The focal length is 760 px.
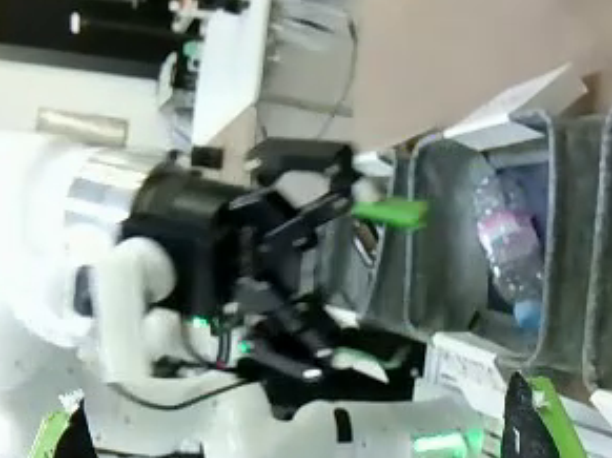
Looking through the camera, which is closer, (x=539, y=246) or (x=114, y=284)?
(x=114, y=284)

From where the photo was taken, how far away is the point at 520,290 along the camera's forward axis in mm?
769

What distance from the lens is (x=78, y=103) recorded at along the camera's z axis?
569.0 cm

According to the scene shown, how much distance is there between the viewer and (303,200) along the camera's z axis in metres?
0.449

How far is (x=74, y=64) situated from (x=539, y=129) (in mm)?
5424

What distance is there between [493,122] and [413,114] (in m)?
0.423

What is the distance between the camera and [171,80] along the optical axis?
5507 millimetres

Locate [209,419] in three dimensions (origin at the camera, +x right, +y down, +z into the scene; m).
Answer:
(-0.133, 0.265, 1.043)

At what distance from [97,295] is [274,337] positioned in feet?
0.360

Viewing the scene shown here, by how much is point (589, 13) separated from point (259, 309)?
0.488 m

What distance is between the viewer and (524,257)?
2.510 ft

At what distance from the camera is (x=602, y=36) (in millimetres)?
698

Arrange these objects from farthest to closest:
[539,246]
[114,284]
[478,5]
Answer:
[478,5] → [539,246] → [114,284]

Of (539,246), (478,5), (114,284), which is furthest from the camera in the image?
(478,5)

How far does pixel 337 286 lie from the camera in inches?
46.68

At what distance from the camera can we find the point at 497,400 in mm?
725

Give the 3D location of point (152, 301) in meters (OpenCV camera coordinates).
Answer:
(-0.090, 0.043, 0.445)

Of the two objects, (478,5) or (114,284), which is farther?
(478,5)

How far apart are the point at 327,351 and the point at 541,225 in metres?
0.388

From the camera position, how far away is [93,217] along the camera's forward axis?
468 mm

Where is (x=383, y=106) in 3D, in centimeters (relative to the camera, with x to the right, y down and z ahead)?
(12.7, -19.9, 122.9)

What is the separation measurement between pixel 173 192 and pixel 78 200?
73mm
